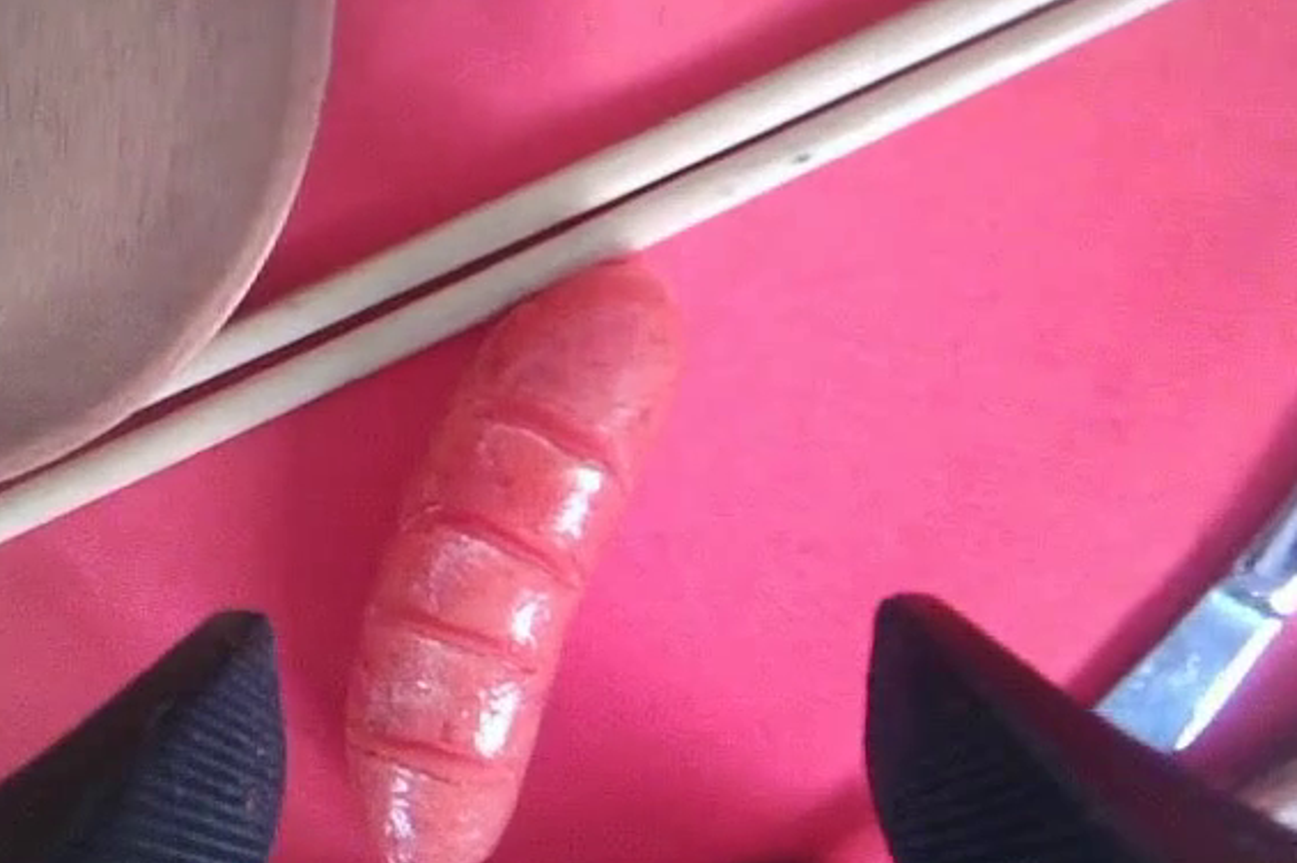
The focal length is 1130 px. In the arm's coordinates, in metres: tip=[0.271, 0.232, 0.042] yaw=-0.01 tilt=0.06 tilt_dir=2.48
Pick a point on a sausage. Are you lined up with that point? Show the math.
Sausage: at (494, 554)
Going straight down, the gripper lands at: (578, 547)
Offset right in the image ≈ -0.011 m
Offset up in the image ≈ 0.000 m
Image right, in the arm's axes = (cos(yaw), sin(yaw)) = (cos(-0.01), sin(-0.01)) = (1.000, -0.010)
Image up, in the arm's axes = (-sin(yaw), cos(yaw)) = (0.010, 1.000)
Move = offset right × image right + offset up × image up = -0.011 × (1.000, -0.010) + 0.000 × (0.010, 1.000) = (-0.011, 0.000) m
New position = tip + move = (0.271, 0.232) + (-0.011, 0.000) = (0.260, 0.232) m
Length of the move = √((-0.011)² + 0.000²) = 0.011 m
Lined up (within 0.02 m)? 0.011 < 0.02, so yes
